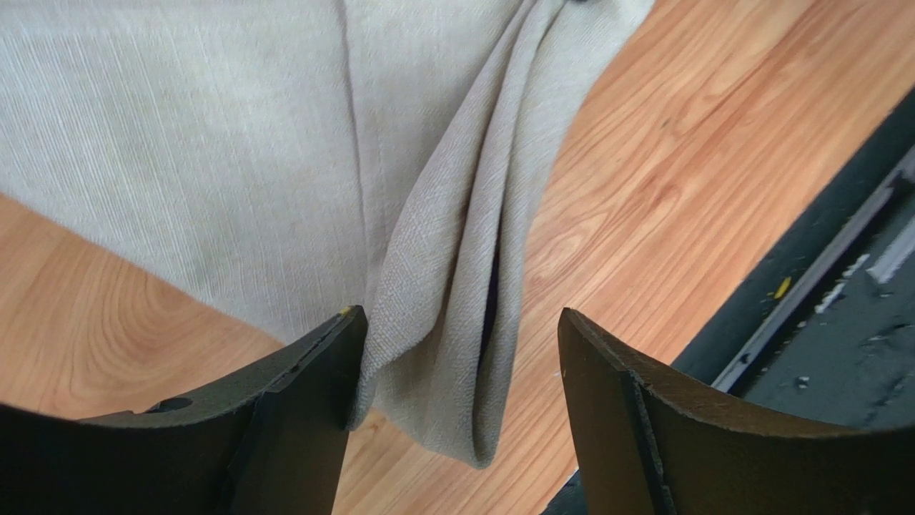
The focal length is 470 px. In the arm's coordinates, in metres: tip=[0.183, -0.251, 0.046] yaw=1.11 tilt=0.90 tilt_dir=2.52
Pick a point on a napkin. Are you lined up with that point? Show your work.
Napkin: pixel (452, 269)
Going straight down, the gripper lands at: (461, 321)
Error right in the image ≈ -0.003 m
Error up in the image ≈ 0.017 m
Image right, in the arm's axes = (cos(yaw), sin(yaw)) = (cos(1.11), sin(1.11)) = (0.445, 0.896)
Image up, in the arm's axes = (-sin(yaw), cos(yaw)) = (-0.896, 0.445)
Move = error right × image right + error up × image up = -0.003 × (0.445, 0.896) + 0.017 × (-0.896, 0.445) = (-0.017, 0.005) m
New position = tip + move = (0.183, -0.251) + (-0.017, 0.005) = (0.166, -0.246) m
Distance to move = √((-0.017)² + 0.005²) = 0.018 m
Lined up (within 0.02 m)? 0.018 < 0.02, so yes
